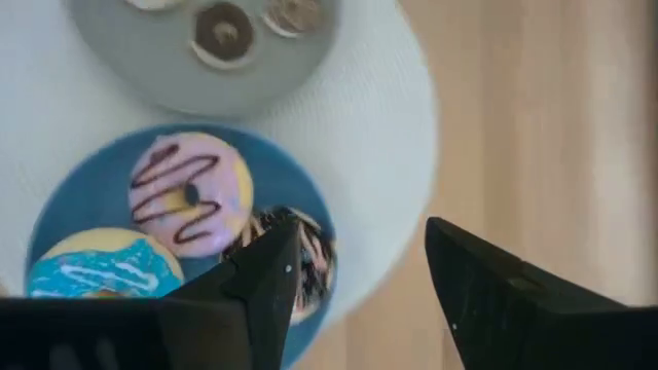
* **the dark sprinkled donut at x=317, y=261 lateral side vs the fingertips:** Left
* **the blue-iced donut at x=103, y=269 left-right relation to gripper:** Left
* **the dark sprinkled donut at x=317, y=261 ahead of fingertips along the gripper's axis:** 4.0 inches
* **vertical error from the tool axis to the blue-iced donut at x=103, y=269, wrist view:** Down by 2.0 inches
* **jaw tip to the pink donut at x=189, y=201 distance:** 5.5 inches
* **fingertips to the blue-iced donut at x=103, y=269 along approach axis:** 2.2 inches
